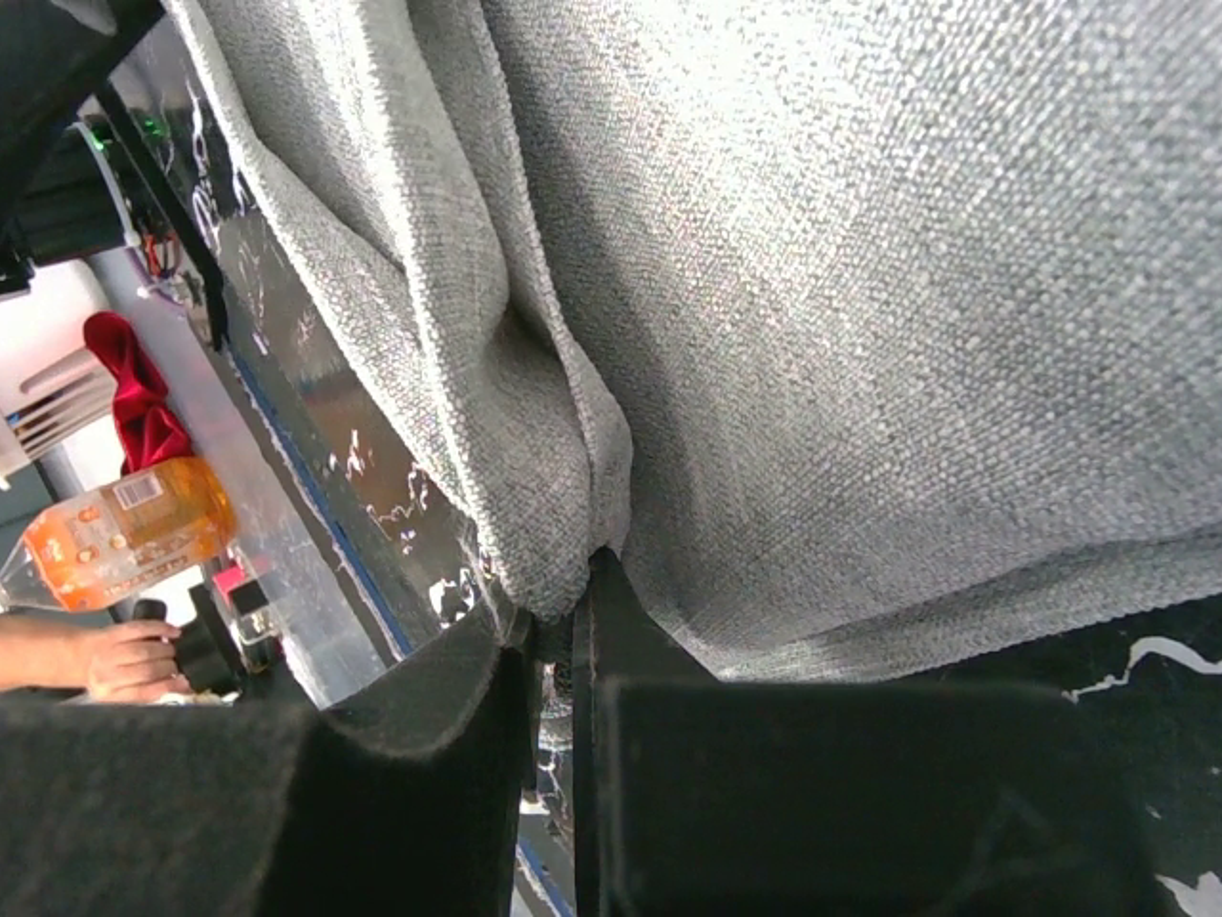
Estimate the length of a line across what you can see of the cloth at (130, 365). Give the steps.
Actual size ≈ 14.0 cm
Endpoints: (115, 313), (158, 460)
Apparent size = √((158 − 115)² + (460 − 313)²) = 153 px
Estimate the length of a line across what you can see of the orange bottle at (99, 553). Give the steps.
Actual size ≈ 9.0 cm
Endpoints: (75, 498), (119, 598)
Apparent size = √((119 − 75)² + (598 − 498)²) = 109 px
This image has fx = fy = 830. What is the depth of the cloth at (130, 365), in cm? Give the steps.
Depth = focal length × actual size ÷ apparent size = 830 × 14.0 ÷ 153 = 75.9 cm
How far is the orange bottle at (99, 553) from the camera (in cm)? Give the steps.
Depth = focal length × actual size ÷ apparent size = 830 × 9.0 ÷ 109 = 68.5 cm
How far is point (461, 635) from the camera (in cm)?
10.0
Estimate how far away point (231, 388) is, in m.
0.475
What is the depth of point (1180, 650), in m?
0.091
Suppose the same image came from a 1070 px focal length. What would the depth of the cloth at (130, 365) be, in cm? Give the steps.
Depth = focal length × actual size ÷ apparent size = 1070 × 14.0 ÷ 153 = 97.9 cm
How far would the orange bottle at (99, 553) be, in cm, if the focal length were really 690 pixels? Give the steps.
Depth = focal length × actual size ÷ apparent size = 690 × 9.0 ÷ 109 = 57.0 cm
